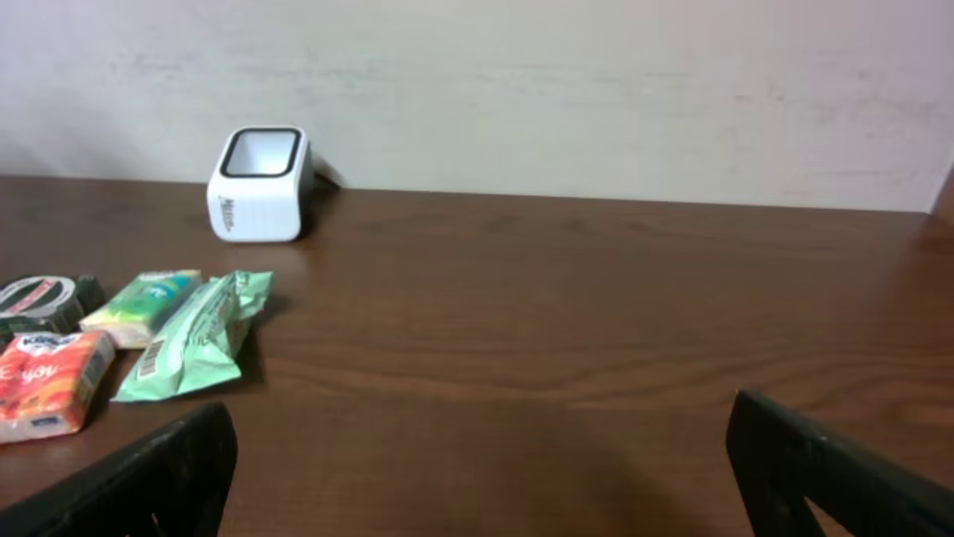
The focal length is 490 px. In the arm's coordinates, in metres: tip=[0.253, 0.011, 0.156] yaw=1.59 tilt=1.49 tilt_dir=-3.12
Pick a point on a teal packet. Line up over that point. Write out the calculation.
Teal packet: at (187, 360)
Going straight down, the gripper lands: below the image
Gap right in the image ≈ -0.177 m
Gap up in the image ≈ 0.164 m
Image right, in the arm's axes = (cos(yaw), sin(yaw)) = (cos(1.59), sin(1.59)) = (-0.019, 1.000)
Image up, in the arm's axes = (-sin(yaw), cos(yaw)) = (-1.000, -0.019)
Move = gap right · image right + gap up · image up = -0.177 · (-0.019, 1.000) + 0.164 · (-1.000, -0.019) = (-0.161, -0.180) m
Target = tip + move = (0.253, 0.011) + (-0.161, -0.180) = (0.092, -0.169) m
Length of the move = √((-0.161)² + (-0.180)²) = 0.241 m
Lined up to begin with (within 0.02 m)? 0.241 ≥ 0.02, so no
